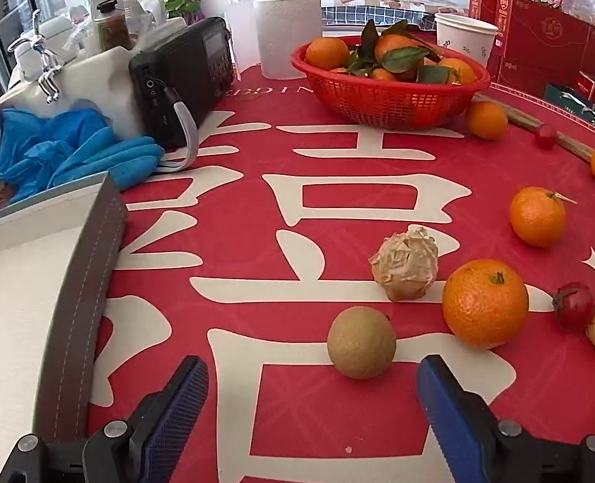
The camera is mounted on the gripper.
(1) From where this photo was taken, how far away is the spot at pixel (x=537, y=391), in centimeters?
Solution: roughly 10.3cm
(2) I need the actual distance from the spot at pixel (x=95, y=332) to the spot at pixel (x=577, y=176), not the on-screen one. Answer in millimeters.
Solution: roughly 352mm
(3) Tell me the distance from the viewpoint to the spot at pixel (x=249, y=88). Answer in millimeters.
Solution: roughly 340mm
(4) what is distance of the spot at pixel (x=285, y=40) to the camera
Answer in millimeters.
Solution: roughly 317mm
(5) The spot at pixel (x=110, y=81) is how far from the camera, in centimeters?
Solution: roughly 20.6cm
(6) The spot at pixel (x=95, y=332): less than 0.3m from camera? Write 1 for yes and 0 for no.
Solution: 1
